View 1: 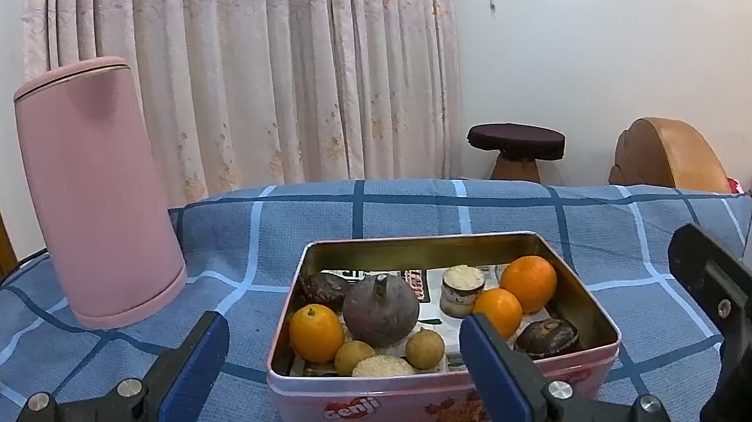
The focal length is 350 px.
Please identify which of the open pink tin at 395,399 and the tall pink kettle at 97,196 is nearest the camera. open pink tin
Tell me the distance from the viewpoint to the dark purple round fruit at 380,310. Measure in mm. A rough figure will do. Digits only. 213
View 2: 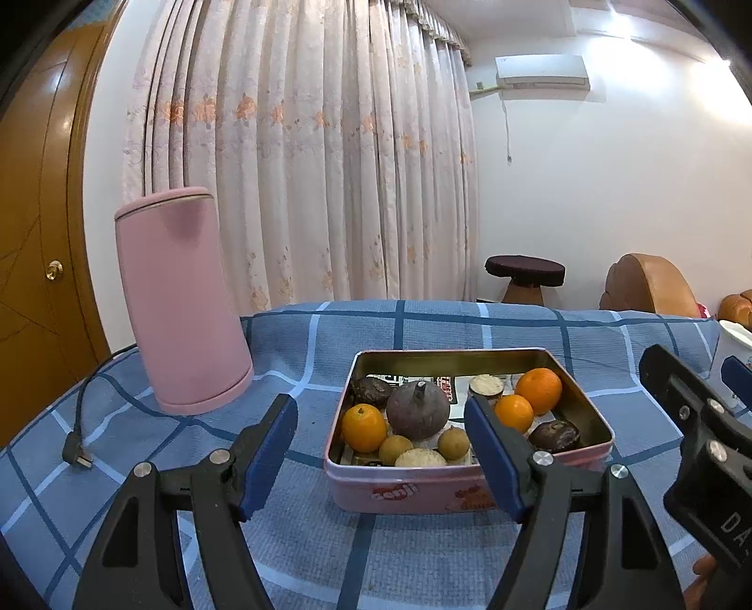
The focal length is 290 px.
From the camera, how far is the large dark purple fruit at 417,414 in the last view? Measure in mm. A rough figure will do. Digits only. 207
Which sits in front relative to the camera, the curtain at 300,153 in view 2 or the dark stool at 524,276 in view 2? curtain
